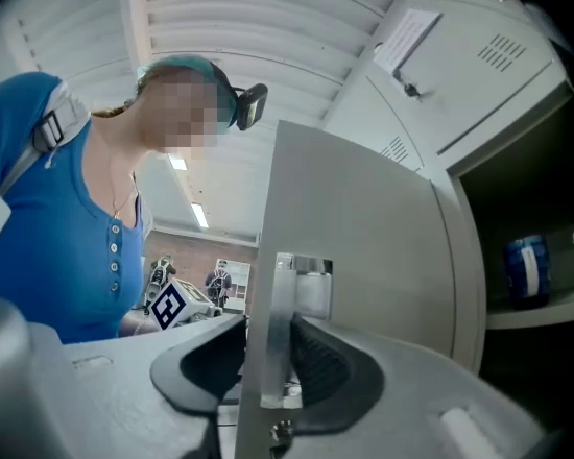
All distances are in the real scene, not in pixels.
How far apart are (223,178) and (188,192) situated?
923mm

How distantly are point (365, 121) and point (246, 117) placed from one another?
13.11 inches

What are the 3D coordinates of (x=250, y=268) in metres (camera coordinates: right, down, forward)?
(-1.104, 1.215, 4.685)

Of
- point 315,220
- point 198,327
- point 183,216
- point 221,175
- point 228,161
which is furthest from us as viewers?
point 183,216

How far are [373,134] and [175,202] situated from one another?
4139mm

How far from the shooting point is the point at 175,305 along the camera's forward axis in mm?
171

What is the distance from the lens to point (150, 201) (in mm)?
3178

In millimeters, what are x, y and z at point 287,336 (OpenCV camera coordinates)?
(2, 72, 93)

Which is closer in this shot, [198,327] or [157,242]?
[198,327]

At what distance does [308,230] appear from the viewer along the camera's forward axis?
0.113m

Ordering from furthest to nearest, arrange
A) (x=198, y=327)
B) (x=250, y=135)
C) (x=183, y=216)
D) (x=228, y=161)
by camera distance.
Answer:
(x=183, y=216) → (x=228, y=161) → (x=250, y=135) → (x=198, y=327)

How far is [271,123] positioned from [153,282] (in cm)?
397.0

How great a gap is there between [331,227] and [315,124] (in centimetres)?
196.7

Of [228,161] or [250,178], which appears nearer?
[228,161]

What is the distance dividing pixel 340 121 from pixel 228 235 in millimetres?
4673

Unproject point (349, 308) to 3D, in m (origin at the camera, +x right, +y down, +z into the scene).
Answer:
(0.046, 0.056, 0.103)

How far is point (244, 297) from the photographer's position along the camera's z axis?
4.329 meters

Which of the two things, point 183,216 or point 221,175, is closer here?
point 221,175

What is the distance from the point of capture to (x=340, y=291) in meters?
0.105

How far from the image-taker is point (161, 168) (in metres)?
2.196

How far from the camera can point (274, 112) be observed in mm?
1507

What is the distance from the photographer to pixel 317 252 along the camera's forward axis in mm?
110

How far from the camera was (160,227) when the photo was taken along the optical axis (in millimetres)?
3983
